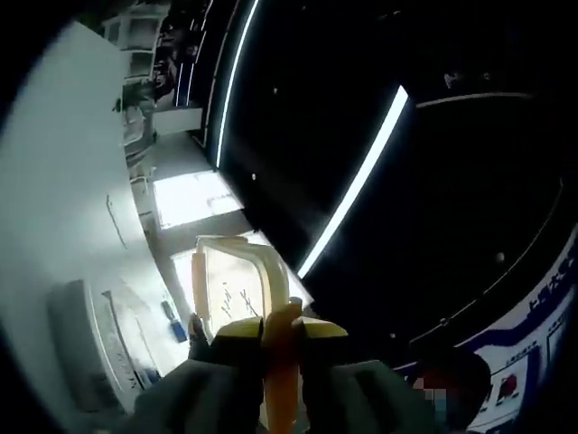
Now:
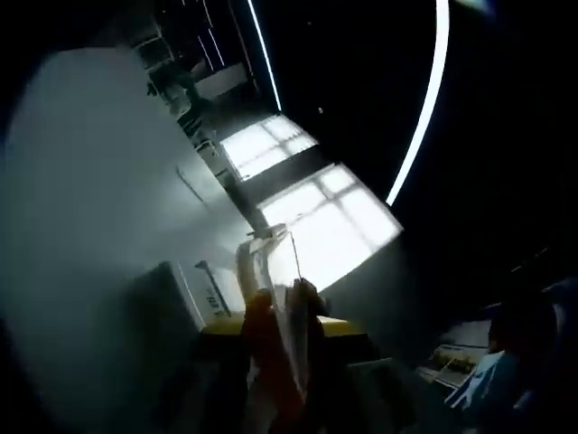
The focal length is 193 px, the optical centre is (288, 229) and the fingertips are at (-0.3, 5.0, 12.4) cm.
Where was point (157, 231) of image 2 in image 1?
[76, 249]
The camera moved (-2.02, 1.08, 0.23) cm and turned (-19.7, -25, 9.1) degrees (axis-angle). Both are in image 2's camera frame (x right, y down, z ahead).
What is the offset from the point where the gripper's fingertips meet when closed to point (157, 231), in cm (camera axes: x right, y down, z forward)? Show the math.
Match in image 1: (76, 249)
Lens distortion: too large to triangulate
Depth ~ 26.7 cm
Right of the camera ~ -21.8 cm
Down from the camera ~ 0.3 cm
From the fingertips = (right, down, depth) - fingertips = (-21.8, 0.3, 26.7) - (-0.3, 5.0, 12.4) = (-21.5, -4.7, 14.3) cm
Between the fingers? no
